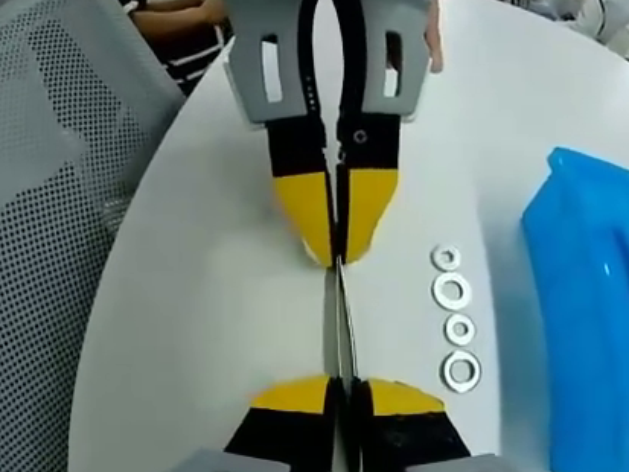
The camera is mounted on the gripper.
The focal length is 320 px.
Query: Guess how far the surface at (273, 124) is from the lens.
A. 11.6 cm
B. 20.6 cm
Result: A
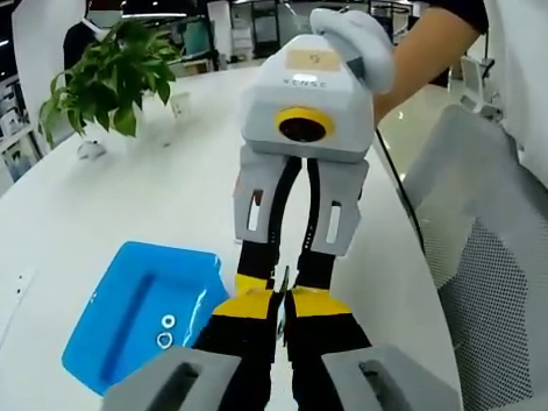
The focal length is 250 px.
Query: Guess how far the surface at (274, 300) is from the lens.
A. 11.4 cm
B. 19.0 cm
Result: A
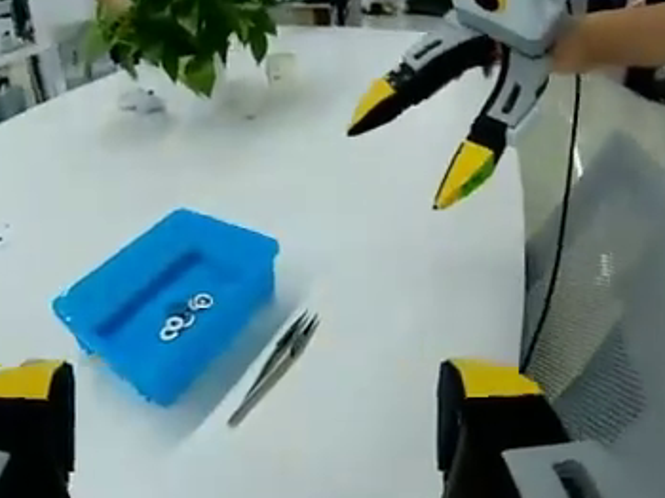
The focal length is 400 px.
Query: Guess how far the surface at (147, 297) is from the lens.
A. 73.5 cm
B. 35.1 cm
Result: B
